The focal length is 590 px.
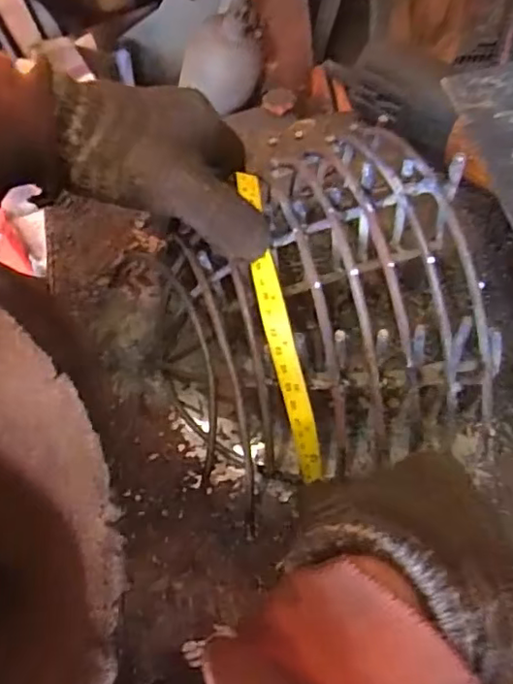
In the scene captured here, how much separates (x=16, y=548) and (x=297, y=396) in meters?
0.150

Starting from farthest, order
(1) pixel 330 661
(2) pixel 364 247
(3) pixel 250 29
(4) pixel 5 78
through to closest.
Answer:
(3) pixel 250 29 → (2) pixel 364 247 → (4) pixel 5 78 → (1) pixel 330 661

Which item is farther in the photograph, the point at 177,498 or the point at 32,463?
the point at 177,498

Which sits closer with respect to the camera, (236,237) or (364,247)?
(236,237)

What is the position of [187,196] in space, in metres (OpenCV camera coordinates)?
(-0.035, -0.075, 0.304)

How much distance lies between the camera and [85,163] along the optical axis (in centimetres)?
30.3

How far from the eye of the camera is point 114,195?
310 mm

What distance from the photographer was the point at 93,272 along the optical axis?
0.452 m

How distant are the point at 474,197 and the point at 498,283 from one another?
0.078m

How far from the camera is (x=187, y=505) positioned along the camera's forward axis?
0.359m

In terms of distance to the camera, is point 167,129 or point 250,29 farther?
point 250,29

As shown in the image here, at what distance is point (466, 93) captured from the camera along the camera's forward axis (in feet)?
1.212

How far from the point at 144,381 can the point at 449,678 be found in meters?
0.263

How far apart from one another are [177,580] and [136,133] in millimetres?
250

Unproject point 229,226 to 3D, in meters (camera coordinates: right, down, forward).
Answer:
(-0.014, -0.061, 0.310)

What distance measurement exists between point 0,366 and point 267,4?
3.823 ft

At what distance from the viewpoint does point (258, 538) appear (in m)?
0.345

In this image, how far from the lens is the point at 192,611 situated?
0.330 meters

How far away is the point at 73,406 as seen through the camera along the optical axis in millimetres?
178

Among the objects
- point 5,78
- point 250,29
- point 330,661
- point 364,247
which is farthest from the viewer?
point 250,29

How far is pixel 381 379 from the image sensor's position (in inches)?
12.22

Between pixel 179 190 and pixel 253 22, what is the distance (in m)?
0.948

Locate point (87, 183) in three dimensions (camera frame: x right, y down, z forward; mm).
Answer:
(-88, -82, 308)
